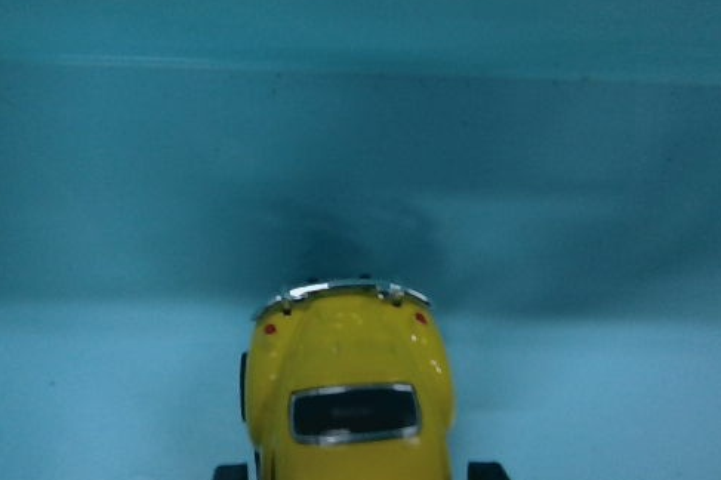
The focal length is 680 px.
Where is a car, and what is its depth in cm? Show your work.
Location: (348, 397)
Edges: (254, 445), (446, 442)
Apparent span = √((446 − 254)² + (445 − 442)²) = 192 px
Actual span ≈ 3.7 cm
Distance from the camera = focal length × actual span / apparent span = 680 × 3.7 / 192 = 13.1 cm
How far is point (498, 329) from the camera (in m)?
0.175
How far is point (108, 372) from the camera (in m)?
0.179
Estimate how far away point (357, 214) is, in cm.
17.2
